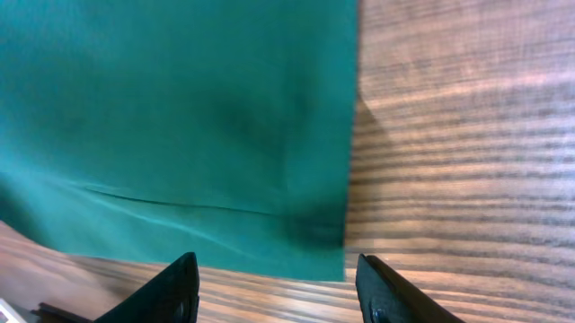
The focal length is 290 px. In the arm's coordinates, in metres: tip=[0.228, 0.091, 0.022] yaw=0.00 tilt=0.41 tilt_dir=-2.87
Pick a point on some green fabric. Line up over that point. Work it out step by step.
Green fabric: pixel (176, 103)
Where the gripper would land: (316, 206)
Error right in the picture ≈ -0.064 m
Error up in the picture ≈ 0.036 m
Picture right, in the arm's axes = (cos(yaw), sin(yaw)) = (cos(0.00), sin(0.00)) = (1.000, 0.000)
Picture up, in the arm's axes = (-sin(yaw), cos(yaw)) = (0.000, 1.000)
Move = error right × picture right + error up × picture up = -0.064 × (1.000, 0.000) + 0.036 × (0.000, 1.000) = (-0.064, 0.036) m
Goal = tip + move = (0.228, 0.091) + (-0.064, 0.036) = (0.164, 0.127) m
Length of the move = √((-0.064)² + 0.036²) = 0.073 m
Lined up before moving (within 0.02 m)? 0.073 ≥ 0.02, so no
